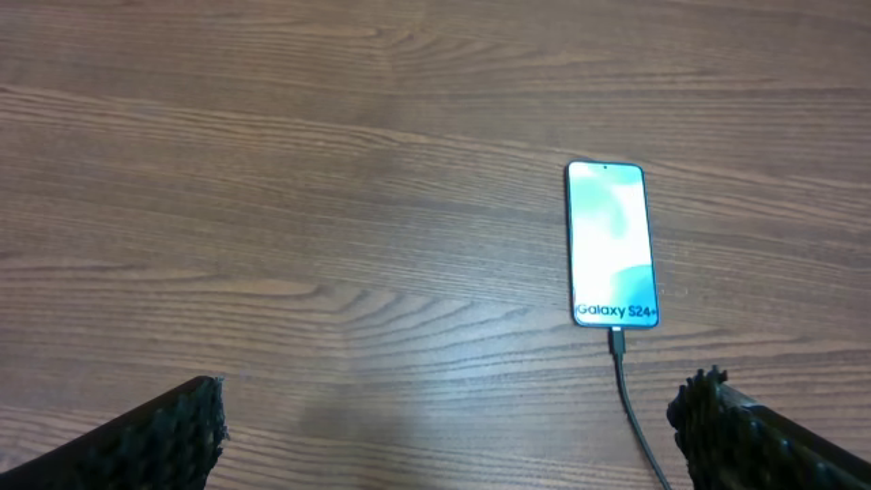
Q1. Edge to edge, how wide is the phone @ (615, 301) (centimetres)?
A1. 7.5 cm

